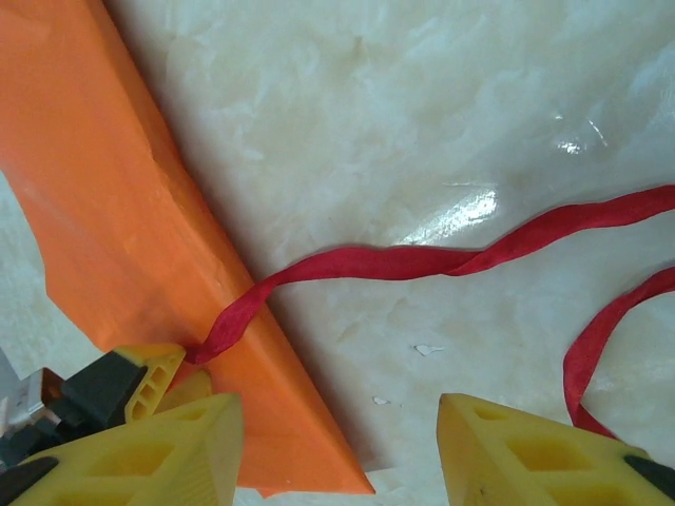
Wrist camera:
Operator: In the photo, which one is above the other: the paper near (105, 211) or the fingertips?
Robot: the paper near (105, 211)
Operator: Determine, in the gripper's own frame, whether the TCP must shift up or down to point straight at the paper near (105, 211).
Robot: down
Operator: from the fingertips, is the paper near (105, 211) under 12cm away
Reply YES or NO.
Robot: NO
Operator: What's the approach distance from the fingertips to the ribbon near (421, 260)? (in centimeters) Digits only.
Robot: 11.8
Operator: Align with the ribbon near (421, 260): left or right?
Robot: right
